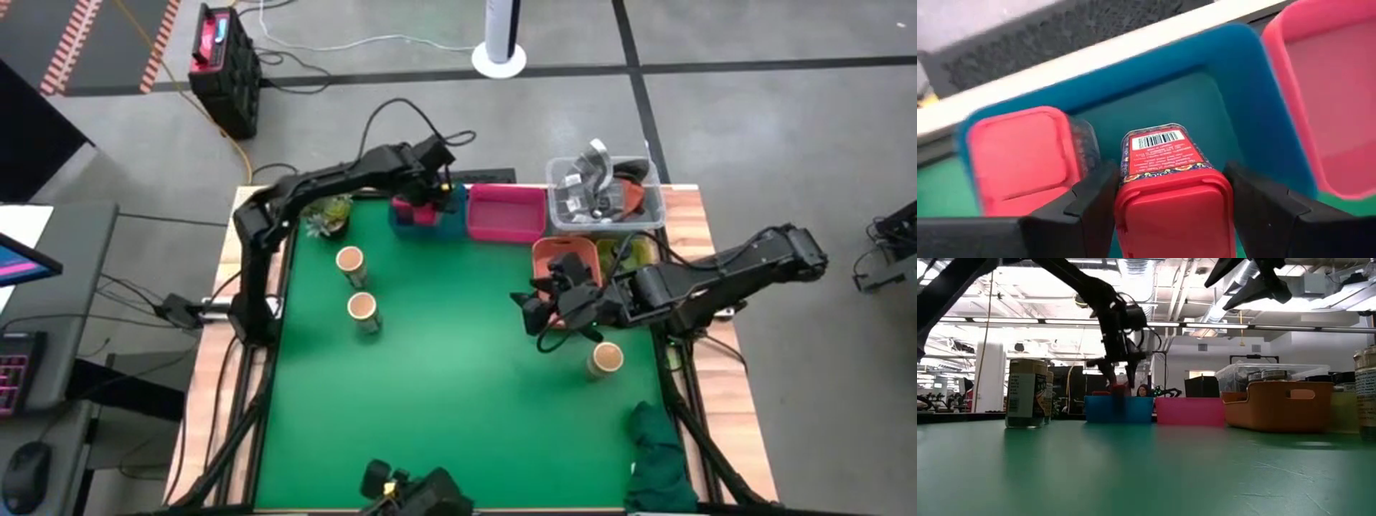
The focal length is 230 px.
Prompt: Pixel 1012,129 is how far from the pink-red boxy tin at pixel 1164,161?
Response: Approx. 7.9cm.

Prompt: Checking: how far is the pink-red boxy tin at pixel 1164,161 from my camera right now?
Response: Approx. 10.7cm.

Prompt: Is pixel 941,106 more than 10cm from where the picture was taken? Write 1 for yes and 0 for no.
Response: 1

